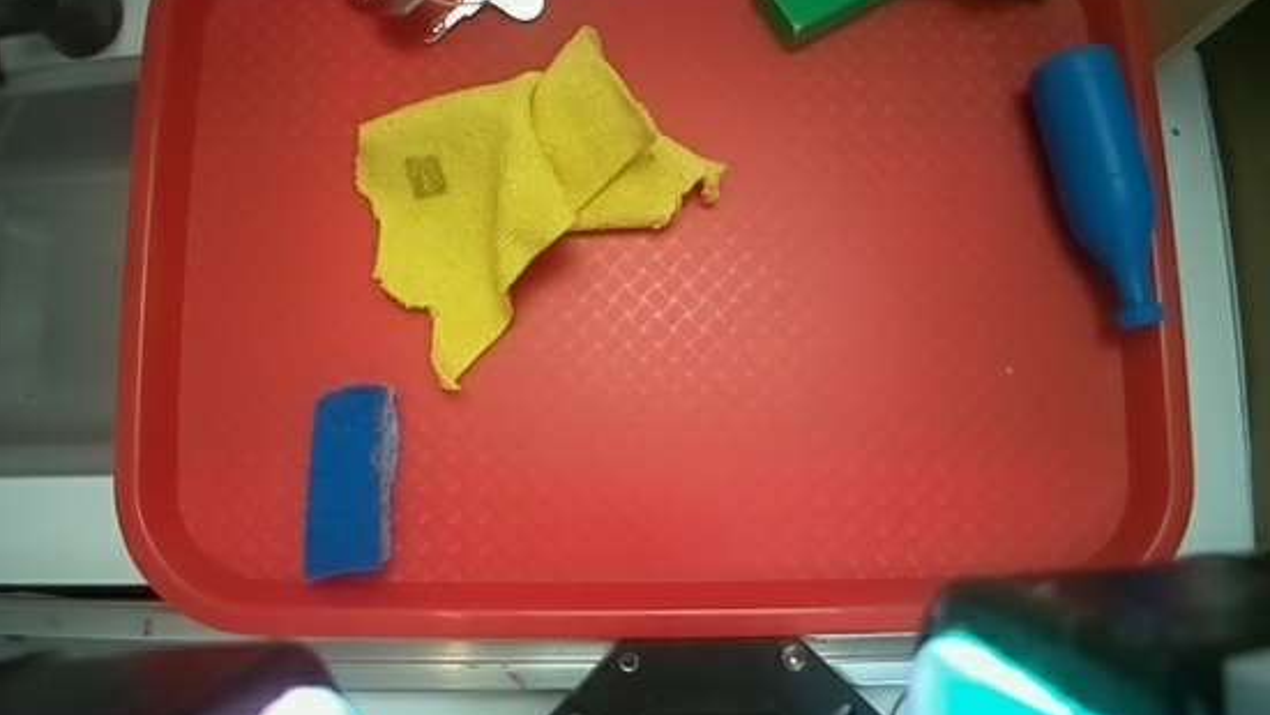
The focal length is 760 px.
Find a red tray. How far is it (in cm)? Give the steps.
Pixel: (867, 439)
Edge pixels: (127, 258), (1174, 258)
Size in the image = 1174 − 127 = 1047 px
True size ≈ 42.9 cm
Depth = focal length × true size ÷ size in the image = 760 × 42.9 ÷ 1047 = 31.1 cm
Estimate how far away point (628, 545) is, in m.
0.30
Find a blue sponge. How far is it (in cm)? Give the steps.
Pixel: (353, 483)
Edge pixels: (344, 575), (359, 387)
Size in the image = √((359 − 344)² + (575 − 387)²) = 189 px
True size ≈ 7.4 cm
Depth = focal length × true size ÷ size in the image = 760 × 7.4 ÷ 189 = 29.8 cm
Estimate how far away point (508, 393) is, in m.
0.31
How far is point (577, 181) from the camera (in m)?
0.31
